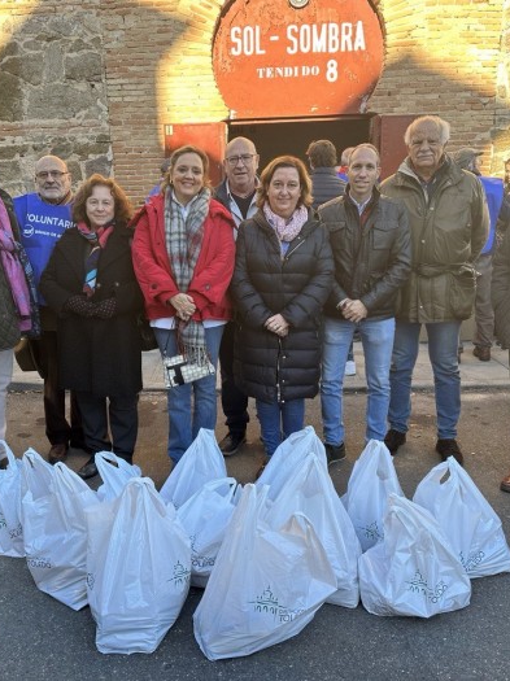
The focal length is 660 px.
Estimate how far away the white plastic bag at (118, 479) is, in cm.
278.7
